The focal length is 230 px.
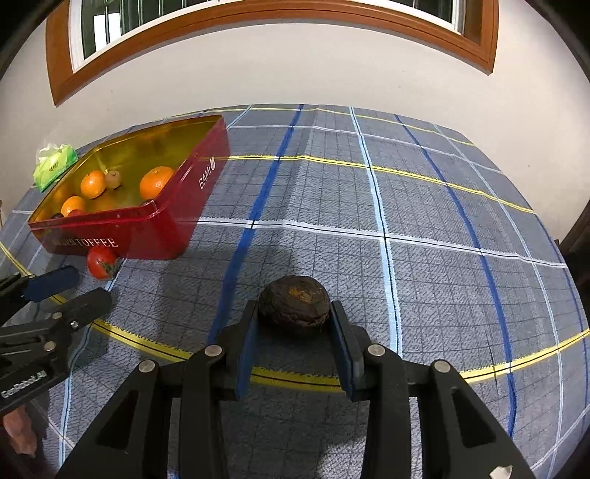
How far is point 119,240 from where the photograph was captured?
5.30 inches

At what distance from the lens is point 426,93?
43.4 cm

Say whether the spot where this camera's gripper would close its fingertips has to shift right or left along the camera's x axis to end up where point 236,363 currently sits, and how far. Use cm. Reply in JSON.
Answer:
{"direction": "left", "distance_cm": 2.1}

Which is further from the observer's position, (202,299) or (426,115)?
(426,115)

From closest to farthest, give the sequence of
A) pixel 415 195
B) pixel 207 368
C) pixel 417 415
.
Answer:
pixel 207 368
pixel 417 415
pixel 415 195

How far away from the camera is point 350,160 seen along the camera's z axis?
0.248 m

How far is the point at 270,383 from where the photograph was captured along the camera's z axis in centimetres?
10.3

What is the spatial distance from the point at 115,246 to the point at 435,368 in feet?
0.693

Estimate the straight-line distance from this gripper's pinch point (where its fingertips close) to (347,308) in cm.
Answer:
3.2

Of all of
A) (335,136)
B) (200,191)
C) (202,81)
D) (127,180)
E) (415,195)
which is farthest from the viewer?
(202,81)

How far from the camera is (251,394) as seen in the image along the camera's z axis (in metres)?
0.099

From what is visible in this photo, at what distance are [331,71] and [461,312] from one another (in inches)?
23.00

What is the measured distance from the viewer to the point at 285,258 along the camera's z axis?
0.155m

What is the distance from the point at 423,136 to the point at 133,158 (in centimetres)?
49.2

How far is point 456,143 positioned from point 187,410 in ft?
1.785

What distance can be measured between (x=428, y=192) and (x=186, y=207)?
9.41 inches

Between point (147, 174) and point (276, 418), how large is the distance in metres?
0.224

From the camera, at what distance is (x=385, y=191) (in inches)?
8.18

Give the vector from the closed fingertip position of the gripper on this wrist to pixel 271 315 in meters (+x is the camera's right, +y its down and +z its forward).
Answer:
(-0.012, -0.005, -0.022)

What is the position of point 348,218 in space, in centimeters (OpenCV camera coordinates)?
(4.5, -2.6, 18.2)

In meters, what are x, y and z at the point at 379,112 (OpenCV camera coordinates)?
(0.190, -0.304, 0.407)

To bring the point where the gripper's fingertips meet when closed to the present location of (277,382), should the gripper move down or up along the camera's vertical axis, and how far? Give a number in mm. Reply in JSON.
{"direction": "down", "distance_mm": 32}

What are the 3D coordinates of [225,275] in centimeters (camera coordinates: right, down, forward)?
(-4.5, 1.7, 14.6)

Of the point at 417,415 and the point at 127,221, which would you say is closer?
the point at 417,415

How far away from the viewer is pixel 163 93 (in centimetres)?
46.5

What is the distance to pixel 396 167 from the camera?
0.794 ft

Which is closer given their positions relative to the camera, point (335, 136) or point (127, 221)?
point (127, 221)
